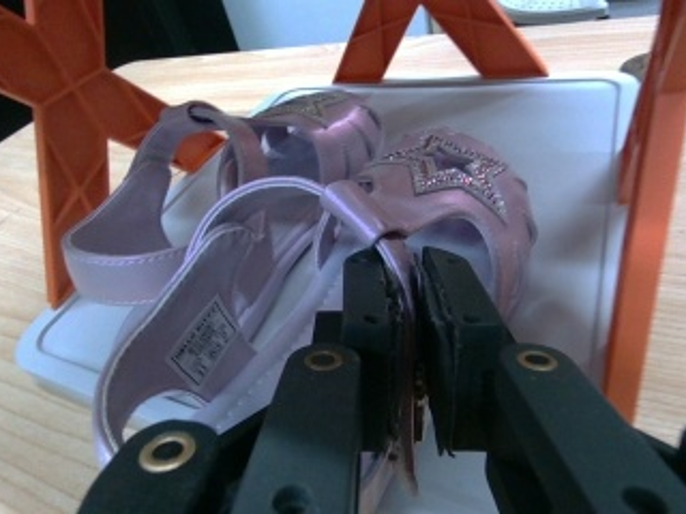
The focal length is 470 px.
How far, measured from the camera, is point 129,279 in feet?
0.408

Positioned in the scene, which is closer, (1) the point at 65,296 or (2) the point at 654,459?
(2) the point at 654,459

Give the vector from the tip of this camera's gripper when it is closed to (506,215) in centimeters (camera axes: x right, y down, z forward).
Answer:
(3.6, -1.9, 2.7)

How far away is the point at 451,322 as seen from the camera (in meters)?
0.078

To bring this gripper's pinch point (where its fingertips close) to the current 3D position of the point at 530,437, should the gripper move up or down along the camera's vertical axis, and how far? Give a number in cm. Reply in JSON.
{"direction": "down", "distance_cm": 1.7}

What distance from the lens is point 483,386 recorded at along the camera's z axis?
7.6cm

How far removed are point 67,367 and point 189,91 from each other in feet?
1.008

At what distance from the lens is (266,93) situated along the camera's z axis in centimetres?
38.4

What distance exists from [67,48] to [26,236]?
0.485ft

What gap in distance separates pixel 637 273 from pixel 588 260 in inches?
2.56

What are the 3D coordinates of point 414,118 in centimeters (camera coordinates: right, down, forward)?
(4.3, -8.2, 27.6)

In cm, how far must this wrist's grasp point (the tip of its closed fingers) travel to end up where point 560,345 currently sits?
7.0

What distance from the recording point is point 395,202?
12.7 centimetres

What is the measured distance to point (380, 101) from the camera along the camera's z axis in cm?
30.3

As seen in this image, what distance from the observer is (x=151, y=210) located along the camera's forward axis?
189mm

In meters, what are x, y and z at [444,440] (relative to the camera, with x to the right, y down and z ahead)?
(0.018, 0.032, 0.080)

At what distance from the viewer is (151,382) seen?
4.78 inches

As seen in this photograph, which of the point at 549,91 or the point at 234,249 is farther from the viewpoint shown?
the point at 549,91

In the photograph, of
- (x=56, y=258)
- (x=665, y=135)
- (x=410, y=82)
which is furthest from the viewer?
(x=410, y=82)

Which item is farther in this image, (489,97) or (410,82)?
(410,82)

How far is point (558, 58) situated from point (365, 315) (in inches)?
11.94

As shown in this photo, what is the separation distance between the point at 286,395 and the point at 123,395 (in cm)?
6.0

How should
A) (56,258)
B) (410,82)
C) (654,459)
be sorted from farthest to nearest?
(410,82), (56,258), (654,459)

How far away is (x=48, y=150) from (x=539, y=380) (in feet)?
0.743

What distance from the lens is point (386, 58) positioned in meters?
0.304

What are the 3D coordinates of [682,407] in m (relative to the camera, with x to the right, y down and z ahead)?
(0.100, 0.045, 0.132)

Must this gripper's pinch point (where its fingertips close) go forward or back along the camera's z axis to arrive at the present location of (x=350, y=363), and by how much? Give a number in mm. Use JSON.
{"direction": "back", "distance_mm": 41}
